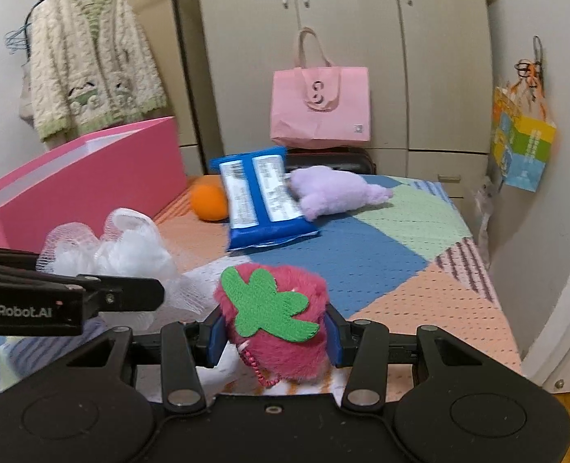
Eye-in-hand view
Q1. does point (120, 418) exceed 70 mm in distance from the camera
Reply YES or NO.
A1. NO.

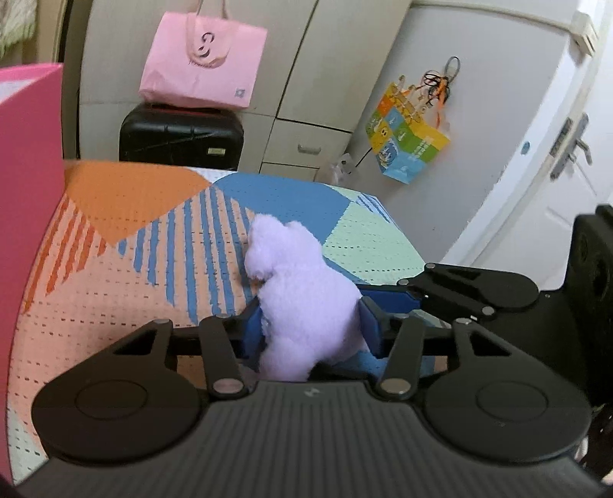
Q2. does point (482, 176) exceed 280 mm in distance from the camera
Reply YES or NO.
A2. YES.

